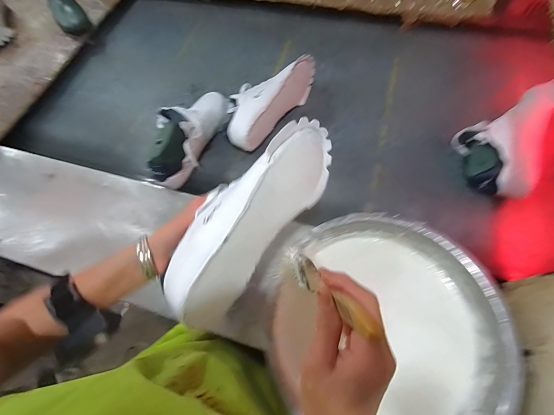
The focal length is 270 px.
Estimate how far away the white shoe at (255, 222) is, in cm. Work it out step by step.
Edge pixels: (325, 128), (175, 315)
True size parallel to the image plane ≈ 32.3 cm
Apparent size = sqrt((325 - 175)^2 + (315 - 128)^2) = 240 px
Depth = focal length * true size / apparent size = 270 * 32.3 / 240 = 36.3 cm
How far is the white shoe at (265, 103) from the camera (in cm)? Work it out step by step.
Edge pixels: (227, 137), (312, 57)
True size parallel to the image plane ≈ 29.5 cm
Apparent size = sqrt((312 - 227)^2 + (137 - 57)^2) = 117 px
Depth = focal length * true size / apparent size = 270 * 29.5 / 117 = 68.1 cm
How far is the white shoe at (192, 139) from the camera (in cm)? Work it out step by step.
Edge pixels: (218, 92), (159, 184)
True size parallel to the image plane ≈ 25.9 cm
Apparent size = sqrt((218 - 159)^2 + (184 - 92)^2) = 109 px
Depth = focal length * true size / apparent size = 270 * 25.9 / 109 = 64.2 cm
